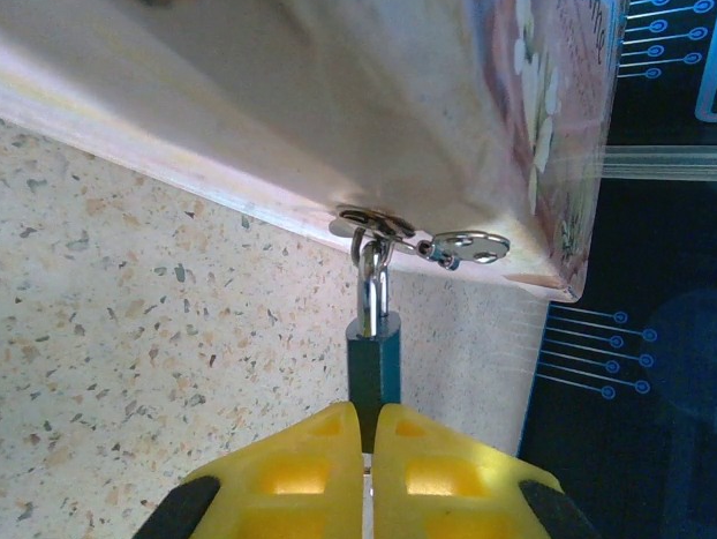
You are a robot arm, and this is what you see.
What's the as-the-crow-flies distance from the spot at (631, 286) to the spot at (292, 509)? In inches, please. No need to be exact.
The spot at (631, 286) and the spot at (292, 509) sit about 29 in from each other.
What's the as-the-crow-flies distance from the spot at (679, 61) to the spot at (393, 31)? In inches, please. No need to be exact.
The spot at (679, 61) and the spot at (393, 31) sit about 27 in from each other.
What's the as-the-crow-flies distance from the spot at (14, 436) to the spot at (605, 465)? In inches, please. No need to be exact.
The spot at (14, 436) and the spot at (605, 465) sit about 27 in from each other.
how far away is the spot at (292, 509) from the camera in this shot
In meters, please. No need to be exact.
The spot at (292, 509) sits 0.06 m from the camera.
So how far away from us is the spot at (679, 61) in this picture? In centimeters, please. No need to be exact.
The distance between the lens and the spot at (679, 61) is 54 cm.
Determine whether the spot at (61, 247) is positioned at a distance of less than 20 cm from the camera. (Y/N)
Y.
